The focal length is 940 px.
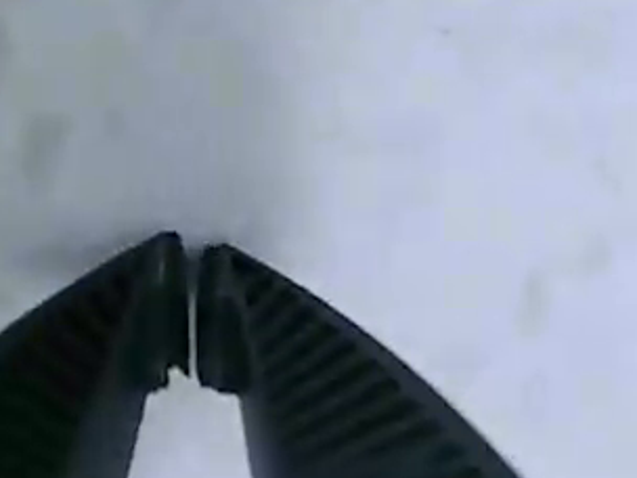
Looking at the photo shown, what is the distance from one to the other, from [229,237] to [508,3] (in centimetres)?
4.3

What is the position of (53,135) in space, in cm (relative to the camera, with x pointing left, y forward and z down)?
(3.1, 10.8, -1.2)

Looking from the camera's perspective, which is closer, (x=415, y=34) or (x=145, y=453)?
(x=415, y=34)

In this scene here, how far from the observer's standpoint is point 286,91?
0.353 feet

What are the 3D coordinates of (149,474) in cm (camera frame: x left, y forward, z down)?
(2.3, 13.1, 3.2)

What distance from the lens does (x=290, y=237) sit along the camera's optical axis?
0.382 ft

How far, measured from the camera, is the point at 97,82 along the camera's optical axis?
0.346ft

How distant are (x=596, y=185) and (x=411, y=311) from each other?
2.7 cm

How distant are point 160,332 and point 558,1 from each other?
59 mm

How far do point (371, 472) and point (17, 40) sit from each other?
5.9 cm

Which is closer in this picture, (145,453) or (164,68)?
(164,68)

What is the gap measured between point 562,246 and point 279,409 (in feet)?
0.143

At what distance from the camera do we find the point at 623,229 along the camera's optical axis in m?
0.119

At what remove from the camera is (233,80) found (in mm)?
107

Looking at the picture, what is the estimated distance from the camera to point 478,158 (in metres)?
0.113

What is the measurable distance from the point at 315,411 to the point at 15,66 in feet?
0.166

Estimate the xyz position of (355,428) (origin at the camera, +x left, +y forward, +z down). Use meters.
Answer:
(-0.003, 0.094, 0.018)

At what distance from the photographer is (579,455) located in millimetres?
135

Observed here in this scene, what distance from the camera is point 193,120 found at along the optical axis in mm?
108

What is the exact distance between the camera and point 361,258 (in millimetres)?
118
